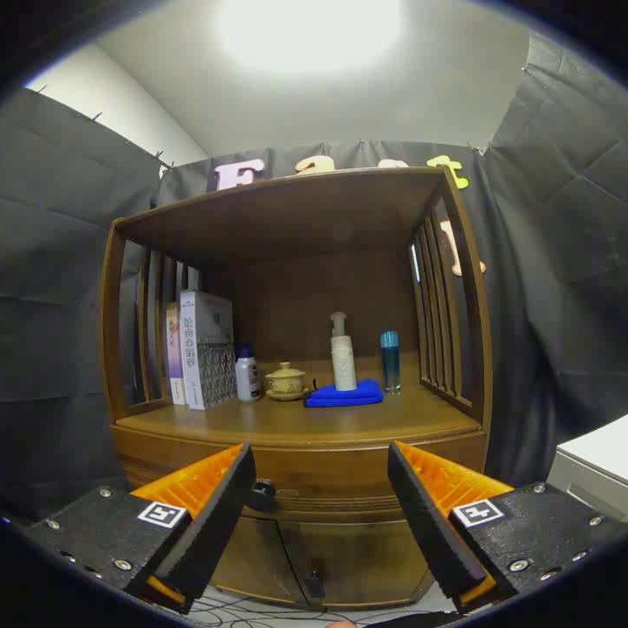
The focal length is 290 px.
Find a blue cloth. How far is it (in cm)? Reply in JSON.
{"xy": [325, 398], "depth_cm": 48.7}
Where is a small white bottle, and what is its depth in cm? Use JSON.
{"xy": [341, 341], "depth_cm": 57.4}
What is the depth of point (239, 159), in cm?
125.5
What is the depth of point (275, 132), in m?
2.031
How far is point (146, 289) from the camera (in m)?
0.465
